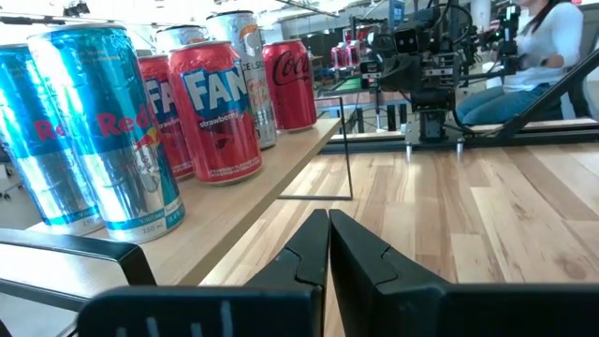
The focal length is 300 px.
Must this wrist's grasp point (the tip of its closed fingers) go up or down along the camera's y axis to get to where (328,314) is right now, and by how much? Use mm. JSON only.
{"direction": "down", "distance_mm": 126}

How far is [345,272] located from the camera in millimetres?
80

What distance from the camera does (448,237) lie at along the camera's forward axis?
394mm

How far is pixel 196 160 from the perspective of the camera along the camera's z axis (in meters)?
0.27

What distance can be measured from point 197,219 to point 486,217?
39.0 centimetres

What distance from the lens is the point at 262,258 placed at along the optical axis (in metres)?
0.41

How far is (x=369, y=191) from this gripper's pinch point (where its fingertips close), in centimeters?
45.8

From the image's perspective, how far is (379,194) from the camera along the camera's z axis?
21.23 inches

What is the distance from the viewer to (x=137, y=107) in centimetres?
18.5

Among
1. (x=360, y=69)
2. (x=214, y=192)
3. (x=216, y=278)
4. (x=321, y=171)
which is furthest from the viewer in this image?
(x=321, y=171)

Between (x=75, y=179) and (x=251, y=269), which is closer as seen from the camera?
(x=75, y=179)

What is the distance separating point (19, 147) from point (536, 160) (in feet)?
2.38

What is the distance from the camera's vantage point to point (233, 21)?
0.32 meters

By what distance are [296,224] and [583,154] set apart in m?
0.54

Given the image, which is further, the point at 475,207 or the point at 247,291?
the point at 475,207

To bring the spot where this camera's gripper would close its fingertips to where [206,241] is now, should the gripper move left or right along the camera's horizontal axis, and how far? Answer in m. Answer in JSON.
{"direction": "left", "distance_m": 0.071}

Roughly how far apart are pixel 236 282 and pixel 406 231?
0.24m

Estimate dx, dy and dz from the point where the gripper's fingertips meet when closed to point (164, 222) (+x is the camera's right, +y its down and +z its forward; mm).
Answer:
(-104, 16, 97)

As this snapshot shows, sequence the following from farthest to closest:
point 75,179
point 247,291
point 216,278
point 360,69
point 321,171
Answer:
point 321,171 → point 360,69 → point 216,278 → point 75,179 → point 247,291

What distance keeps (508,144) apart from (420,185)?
0.27m

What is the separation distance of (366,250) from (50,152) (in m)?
0.23

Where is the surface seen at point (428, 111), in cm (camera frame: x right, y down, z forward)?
(28.3, -13.3, 67.5)

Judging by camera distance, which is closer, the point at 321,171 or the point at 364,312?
the point at 364,312

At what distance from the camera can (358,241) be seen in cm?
7.9

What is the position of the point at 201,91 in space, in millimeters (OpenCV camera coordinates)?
(-79, -64, 240)

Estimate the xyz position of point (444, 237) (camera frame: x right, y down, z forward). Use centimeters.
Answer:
(18.7, 8.6, 39.5)

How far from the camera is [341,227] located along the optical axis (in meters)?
0.09
